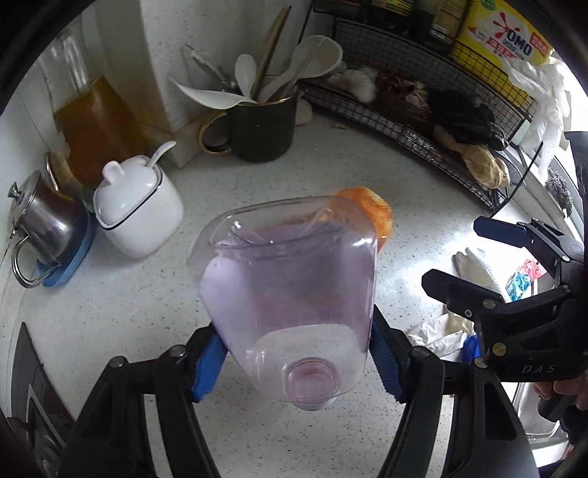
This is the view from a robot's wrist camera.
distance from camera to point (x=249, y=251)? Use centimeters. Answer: 7.7 centimeters
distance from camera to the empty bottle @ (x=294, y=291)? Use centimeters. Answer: 7.3 centimeters
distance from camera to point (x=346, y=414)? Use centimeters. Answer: 14.8 centimeters
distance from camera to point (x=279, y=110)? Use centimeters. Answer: 19.2 centimeters
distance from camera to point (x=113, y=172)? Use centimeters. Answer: 12.6 centimeters
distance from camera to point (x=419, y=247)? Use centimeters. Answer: 22.1 centimeters
